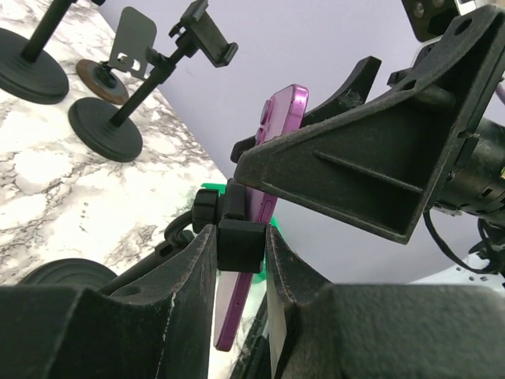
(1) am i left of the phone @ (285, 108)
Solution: yes
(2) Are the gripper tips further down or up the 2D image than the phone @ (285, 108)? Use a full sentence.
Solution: In the 2D image, the gripper tips appear further down.
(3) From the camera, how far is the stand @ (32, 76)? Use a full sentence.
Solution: Relative to the camera, the stand @ (32, 76) sits at a depth of 38.5 cm.
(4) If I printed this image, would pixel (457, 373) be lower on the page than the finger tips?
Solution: Yes.
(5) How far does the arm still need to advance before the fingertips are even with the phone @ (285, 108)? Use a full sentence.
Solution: Along the gripper's pointing direction, the phone @ (285, 108) lies ahead of the fingertips by 4.3 cm.
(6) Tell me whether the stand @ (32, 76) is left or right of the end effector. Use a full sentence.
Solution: Compared with the jaws, the stand @ (32, 76) is off to the left.
